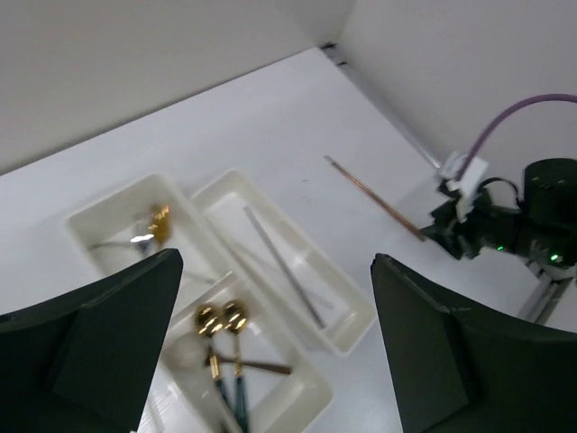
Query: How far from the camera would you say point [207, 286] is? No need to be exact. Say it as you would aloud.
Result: Fifty-three centimetres.
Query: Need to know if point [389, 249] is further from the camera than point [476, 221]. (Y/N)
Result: Y.
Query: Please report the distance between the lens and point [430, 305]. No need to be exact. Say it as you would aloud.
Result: Nine centimetres.
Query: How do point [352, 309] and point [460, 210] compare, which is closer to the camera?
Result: Point [460, 210].
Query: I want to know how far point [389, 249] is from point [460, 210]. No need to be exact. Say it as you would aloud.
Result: Twenty-one centimetres.
